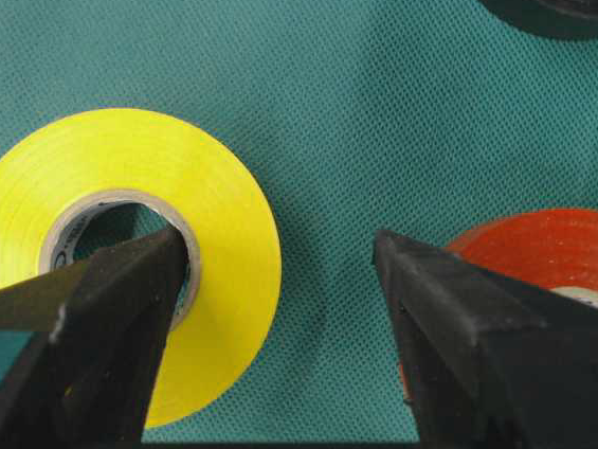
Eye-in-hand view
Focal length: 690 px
camera range to pixel (526,269) - 164 mm.
range to pixel (439,259) - 125 mm.
line length pixel (137,371) to pixel (319,265) - 67 mm.
z offset pixel (37,111) from pixel (137,371) - 51 mm.
direct distance pixel (439,259)–pixel (474,66) - 79 mm.
sensor-to-pixel (319,265) distance - 180 mm.
depth reading for pixel (474,66) - 184 mm.
